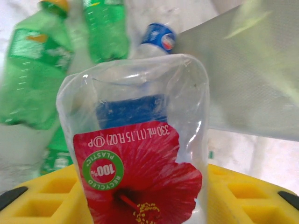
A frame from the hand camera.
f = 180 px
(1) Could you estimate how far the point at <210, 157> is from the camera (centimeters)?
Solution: ~52.1 centimeters
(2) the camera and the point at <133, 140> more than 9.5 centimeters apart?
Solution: nope
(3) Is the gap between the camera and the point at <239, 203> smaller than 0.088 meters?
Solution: yep
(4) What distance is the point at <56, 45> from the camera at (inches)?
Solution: ~7.9 inches
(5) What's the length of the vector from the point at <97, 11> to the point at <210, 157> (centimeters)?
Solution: ~45.8 centimeters
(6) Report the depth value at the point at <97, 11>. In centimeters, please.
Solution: ~23.6 centimeters
